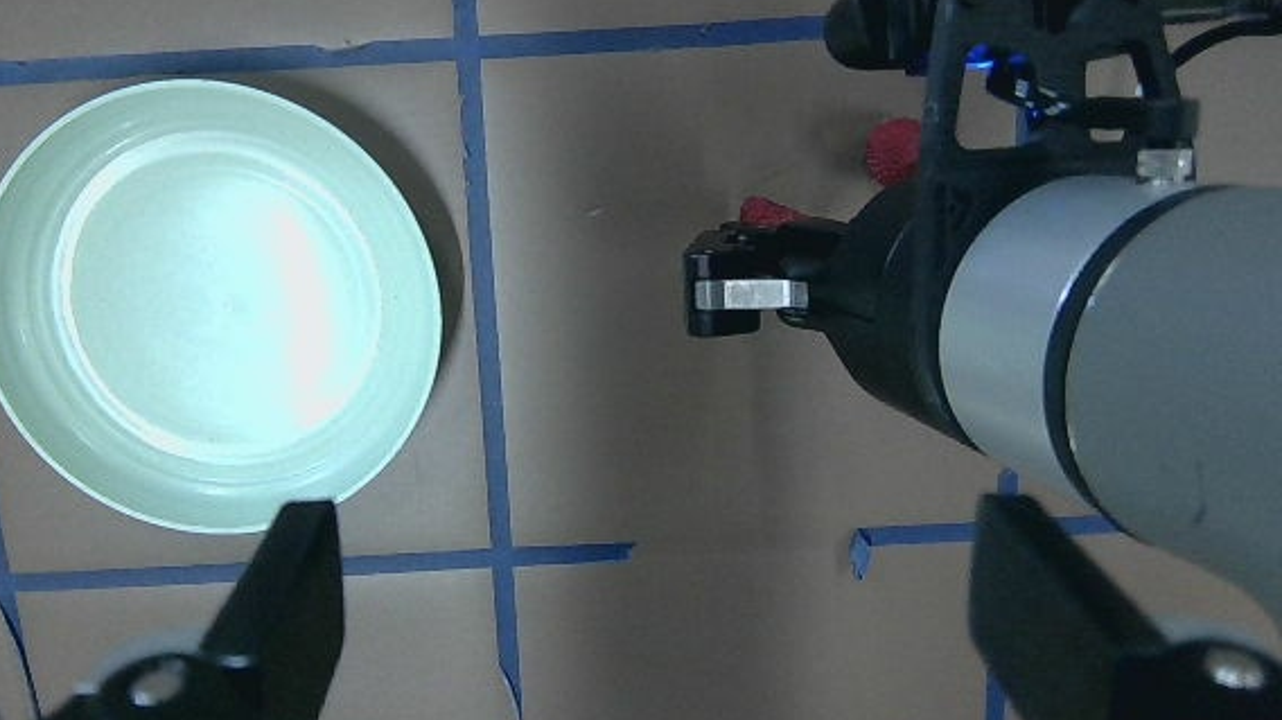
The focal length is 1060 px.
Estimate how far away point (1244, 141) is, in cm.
46.1
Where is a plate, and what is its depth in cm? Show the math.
Location: (206, 292)
Edge pixels: (108, 501), (304, 109)
Span in the image = √((304 - 108)² + (501 - 109)²) = 438 px
Physical span ≈ 19.8 cm
Distance from the camera = focal length · physical span / span in the image = 1060 · 19.8 / 438 = 47.9 cm
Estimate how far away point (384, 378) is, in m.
0.470
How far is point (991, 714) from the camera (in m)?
0.528
